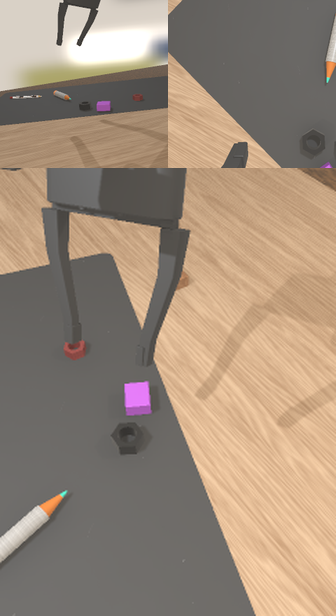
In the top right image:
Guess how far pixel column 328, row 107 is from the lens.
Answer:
Around 33.5 cm.
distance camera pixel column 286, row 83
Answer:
Around 35.6 cm.
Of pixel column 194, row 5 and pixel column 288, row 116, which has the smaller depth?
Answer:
Pixel column 288, row 116.
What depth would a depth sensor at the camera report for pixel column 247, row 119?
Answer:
Around 36.9 cm.
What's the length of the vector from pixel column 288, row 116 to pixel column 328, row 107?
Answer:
Around 6.3 cm.
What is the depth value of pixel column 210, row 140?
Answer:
Around 38.3 cm.
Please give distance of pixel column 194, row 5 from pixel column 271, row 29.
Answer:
Around 14.5 cm.
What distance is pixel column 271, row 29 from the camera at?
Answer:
Around 37.0 cm.
